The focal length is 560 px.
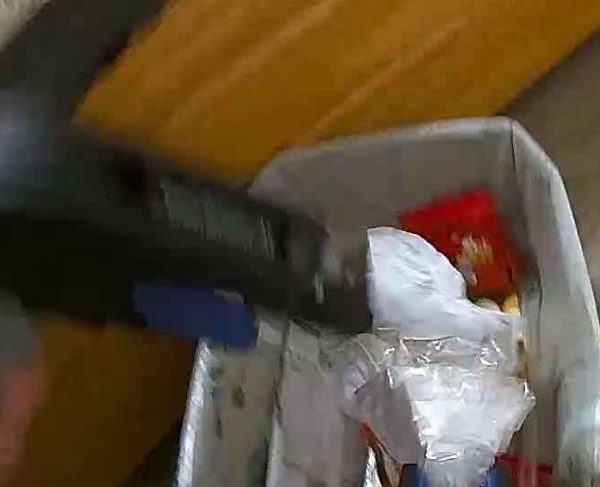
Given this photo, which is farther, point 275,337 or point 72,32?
point 275,337

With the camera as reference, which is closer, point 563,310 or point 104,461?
point 563,310

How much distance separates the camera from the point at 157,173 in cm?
12.8

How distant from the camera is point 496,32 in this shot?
1.493 ft

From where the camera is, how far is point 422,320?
280mm

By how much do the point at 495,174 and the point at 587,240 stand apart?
17.7 centimetres

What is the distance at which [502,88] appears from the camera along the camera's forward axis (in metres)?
0.51

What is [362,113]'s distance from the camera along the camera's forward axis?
16.89 inches

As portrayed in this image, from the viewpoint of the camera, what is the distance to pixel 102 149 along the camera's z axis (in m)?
0.12

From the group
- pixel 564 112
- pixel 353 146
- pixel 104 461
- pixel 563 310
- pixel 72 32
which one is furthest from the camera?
pixel 564 112

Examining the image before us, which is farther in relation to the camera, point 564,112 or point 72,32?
point 564,112

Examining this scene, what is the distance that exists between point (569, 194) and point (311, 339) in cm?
30.0

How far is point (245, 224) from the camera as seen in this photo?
0.470ft

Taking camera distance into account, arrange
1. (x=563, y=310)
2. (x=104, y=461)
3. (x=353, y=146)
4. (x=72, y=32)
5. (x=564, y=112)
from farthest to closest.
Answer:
1. (x=564, y=112)
2. (x=104, y=461)
3. (x=353, y=146)
4. (x=563, y=310)
5. (x=72, y=32)

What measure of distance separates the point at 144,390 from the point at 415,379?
1.166 feet

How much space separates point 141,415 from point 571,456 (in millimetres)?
360

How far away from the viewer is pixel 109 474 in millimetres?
473

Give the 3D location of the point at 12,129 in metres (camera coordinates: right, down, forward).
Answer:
(-0.063, -0.026, 0.106)

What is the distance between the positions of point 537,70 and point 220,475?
0.48 metres

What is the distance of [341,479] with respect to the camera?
0.39 m

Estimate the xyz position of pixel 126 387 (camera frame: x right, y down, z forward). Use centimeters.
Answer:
(-14.7, 10.9, 43.2)

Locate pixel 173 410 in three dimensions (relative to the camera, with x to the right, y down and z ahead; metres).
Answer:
(-0.120, 0.145, 0.485)

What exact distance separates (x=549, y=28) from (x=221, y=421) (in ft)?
1.53
